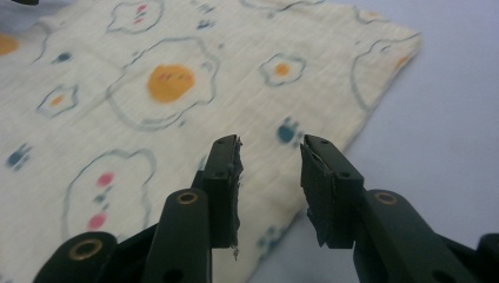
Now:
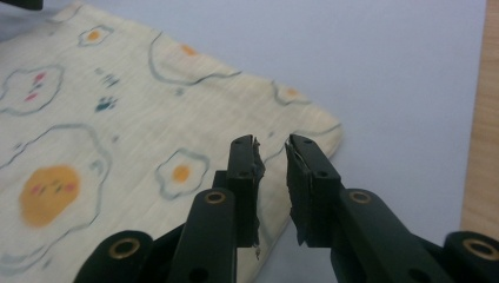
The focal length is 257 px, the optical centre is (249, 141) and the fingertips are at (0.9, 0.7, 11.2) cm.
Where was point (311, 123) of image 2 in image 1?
[393, 34]
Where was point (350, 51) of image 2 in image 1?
out of view
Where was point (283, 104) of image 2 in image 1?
[364, 23]
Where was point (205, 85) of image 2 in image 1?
[293, 10]
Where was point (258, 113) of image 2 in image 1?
[343, 29]
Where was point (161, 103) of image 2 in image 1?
[256, 23]
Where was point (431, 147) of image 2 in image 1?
out of view
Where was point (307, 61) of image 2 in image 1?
out of view
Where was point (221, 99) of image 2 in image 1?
[309, 20]
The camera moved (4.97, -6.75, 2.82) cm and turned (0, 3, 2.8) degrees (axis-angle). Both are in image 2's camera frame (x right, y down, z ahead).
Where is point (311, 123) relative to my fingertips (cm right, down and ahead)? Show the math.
Same point in image 1: (393, 34)
Lens distortion: small
Without the rotation = (393, 34) rotated by (0, -3, -2.8) degrees = (371, 30)
Shift in y = 30 − 123 = -93 px
Pixels from centre = 30 − 141 = -111 px
Depth = (focal length × move down − pixels from centre × move ahead) / shift = (257 × (-6.75) − (-111) × 2.82) / (-93) = (-1734.75 − (-313.02)) / (-93) = -1421.73 / (-93) = 15.3 cm
Right of the camera = (x − centre x) × depth / focal length = (311 − 249) × 15.3 / 257 = 3.7 cm
Down from the camera = (y − centre y) × depth / focal length = (123 − 141) × 15.3 / 257 = -1.1 cm
Offset = (right, down, depth) − fingertips = (3.7, -1.1, 15.3) − (0.9, 0.7, 11.2) = (2.8, -1.8, 4.1) cm
Would closing now pinch that exact spot? no
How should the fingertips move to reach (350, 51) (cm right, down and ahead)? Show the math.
Same point in image 1: out of view, so can't triangulate
Depth ≈ 18.1 cm
Right of the camera = (x − centre x) × depth / focal length = (350 − 249) × 18.1 / 257 = 7.1 cm
Down from the camera = (y − centre y) × depth / focal length = (51 − 141) × 18.1 / 257 = -6.3 cm
Offset = (right, down, depth) − fingertips = (7.1, -6.3, 18.1) − (0.9, 0.7, 11.2) = (6.2, -7.0, 6.9) cm
Would closing now pinch that exact spot? no
